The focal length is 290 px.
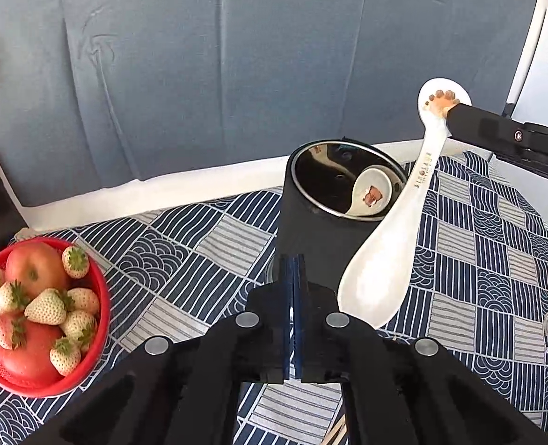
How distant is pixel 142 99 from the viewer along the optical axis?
326 millimetres

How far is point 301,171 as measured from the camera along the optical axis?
0.238m

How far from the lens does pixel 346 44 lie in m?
0.353

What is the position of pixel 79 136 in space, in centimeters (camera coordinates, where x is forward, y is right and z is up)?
(32.5, -27.6, 11.2)

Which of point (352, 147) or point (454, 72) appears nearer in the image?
point (352, 147)

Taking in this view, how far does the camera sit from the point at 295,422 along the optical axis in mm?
225

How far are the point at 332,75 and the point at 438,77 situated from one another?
253 millimetres

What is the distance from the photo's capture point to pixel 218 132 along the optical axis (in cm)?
40.6

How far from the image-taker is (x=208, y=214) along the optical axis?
1.281 feet

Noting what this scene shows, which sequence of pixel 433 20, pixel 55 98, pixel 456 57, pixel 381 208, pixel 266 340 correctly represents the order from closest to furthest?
pixel 266 340
pixel 381 208
pixel 55 98
pixel 433 20
pixel 456 57

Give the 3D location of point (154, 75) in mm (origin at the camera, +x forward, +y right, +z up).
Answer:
(306, -154, 181)

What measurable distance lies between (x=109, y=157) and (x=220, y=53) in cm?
21.9

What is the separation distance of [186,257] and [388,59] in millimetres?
430

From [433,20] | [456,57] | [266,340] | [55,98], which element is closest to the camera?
[266,340]

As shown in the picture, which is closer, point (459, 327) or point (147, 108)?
point (459, 327)

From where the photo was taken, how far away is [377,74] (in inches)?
16.07

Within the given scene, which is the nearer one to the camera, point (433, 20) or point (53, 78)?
point (53, 78)

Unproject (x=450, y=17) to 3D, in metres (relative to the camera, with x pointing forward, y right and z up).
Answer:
(0.349, 0.320, 0.363)

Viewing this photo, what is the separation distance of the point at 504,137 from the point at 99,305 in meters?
0.332

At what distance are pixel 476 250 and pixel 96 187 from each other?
2.020 ft

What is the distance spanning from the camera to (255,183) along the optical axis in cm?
44.5

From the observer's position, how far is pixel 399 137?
0.545 meters

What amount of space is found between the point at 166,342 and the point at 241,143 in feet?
1.310
